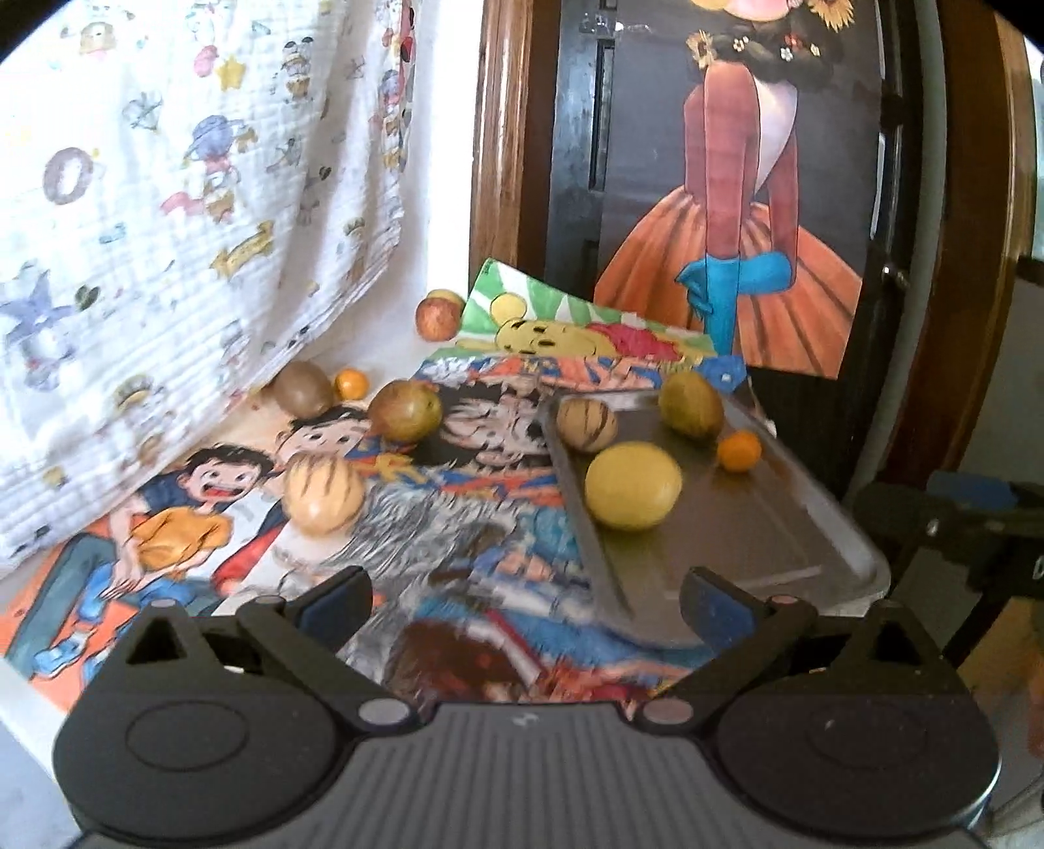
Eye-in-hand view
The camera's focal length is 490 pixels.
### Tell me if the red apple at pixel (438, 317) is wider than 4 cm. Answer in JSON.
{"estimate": true}

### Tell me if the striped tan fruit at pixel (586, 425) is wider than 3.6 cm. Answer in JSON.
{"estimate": true}

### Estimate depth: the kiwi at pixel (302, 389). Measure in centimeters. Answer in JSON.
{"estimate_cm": 39}

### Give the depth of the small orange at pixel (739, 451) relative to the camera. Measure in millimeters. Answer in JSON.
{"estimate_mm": 352}

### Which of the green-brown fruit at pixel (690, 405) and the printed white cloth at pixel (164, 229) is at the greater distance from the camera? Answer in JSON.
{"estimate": "green-brown fruit"}

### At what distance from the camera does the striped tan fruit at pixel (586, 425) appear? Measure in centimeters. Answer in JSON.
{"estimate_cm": 37}

